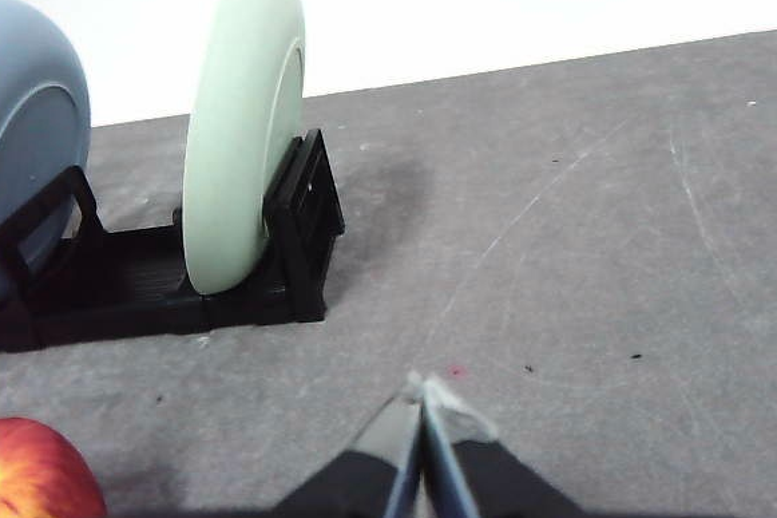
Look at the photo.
Estimate the gripper-frame move that brings the fingertips to the apple. Give it in millimeters. -> My fingers reach the apple once I move 131 millimetres to the left, 72 millimetres down and 53 millimetres forward.
In which direction and by how much should the end effector translate sideways to align with the light blue plate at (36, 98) (millimeters)? -> Laterally, the light blue plate lies away from the gripper tips by 224 millimetres to the left.
Going 200 millimetres along the direction the fingers point: short of the light blue plate still? Write 1 for yes and 0 for no. -> 1
